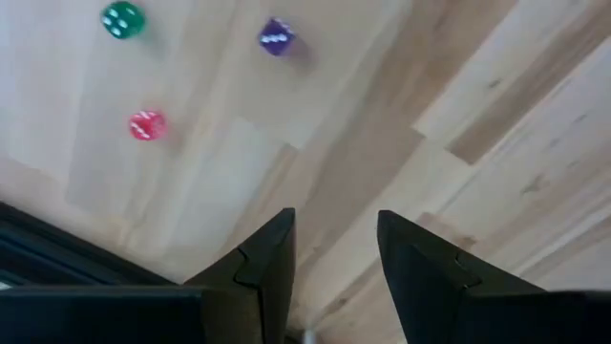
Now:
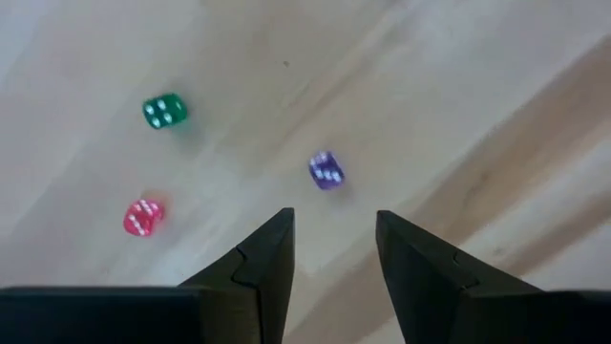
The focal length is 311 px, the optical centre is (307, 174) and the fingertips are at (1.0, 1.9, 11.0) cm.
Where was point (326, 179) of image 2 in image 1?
[273, 43]
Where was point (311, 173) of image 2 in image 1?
[260, 43]
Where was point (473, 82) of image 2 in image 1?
out of view
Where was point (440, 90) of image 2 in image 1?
out of view
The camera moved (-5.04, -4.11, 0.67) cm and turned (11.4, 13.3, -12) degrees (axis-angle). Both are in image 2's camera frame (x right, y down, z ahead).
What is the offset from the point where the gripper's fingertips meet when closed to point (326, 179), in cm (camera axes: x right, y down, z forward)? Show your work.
Same point in image 1: (273, 43)
Lens distortion: small
With the camera's turn undone = (273, 43) rotated by (-11.4, -13.3, 12) degrees = (223, 95)
Shift in x = 223 − 326 = -103 px
Pixels from centre = 223 − 307 = -84 px
Depth = (focal length × move right − pixels from centre × move ahead) ÷ shift = (311 × (-5.04) − (-84) × 0.67) ÷ (-103) = (-1567.44 − (-56.28)) ÷ (-103) = -1511.16 ÷ (-103) = 14.7 cm
Right of the camera = (x − centre x) × depth ÷ focal length = (326 − 307) × 14.7 ÷ 311 = 0.9 cm
Down from the camera = (y − centre y) × depth ÷ focal length = (179 − 174) × 14.7 ÷ 311 = 0.2 cm
From the fingertips = (right, down, depth) − fingertips = (0.9, 0.2, 14.7) − (1.0, 1.9, 11.0) = (-0.1, -1.7, 3.7) cm
Is that point where the fingertips would close? no
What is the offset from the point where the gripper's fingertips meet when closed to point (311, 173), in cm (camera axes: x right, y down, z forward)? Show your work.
Same point in image 1: (260, 43)
Lens distortion: small
With the camera's turn undone = (260, 43) rotated by (-11.4, -13.3, 12) degrees = (211, 92)
Shift in x = 211 − 311 = -100 px
Pixels from centre = 211 − 307 = -96 px
Depth = (focal length × move right − pixels from centre × move ahead) ÷ shift = (311 × (-5.04) − (-96) × 0.67) ÷ (-100) = (-1567.44 − (-64.32)) ÷ (-100) = -1503.12 ÷ (-100) = 15.0 cm
Right of the camera = (x − centre x) × depth ÷ focal length = (311 − 307) × 15.0 ÷ 311 = 0.2 cm
Down from the camera = (y − centre y) × depth ÷ focal length = (173 − 174) × 15.0 ÷ 311 = 0.0 cm
From the fingertips = (right, down, depth) − fingertips = (0.2, 0.0, 15.0) − (1.0, 1.9, 11.0) = (-0.8, -1.9, 4.0) cm
Is that point where the fingertips would close? no
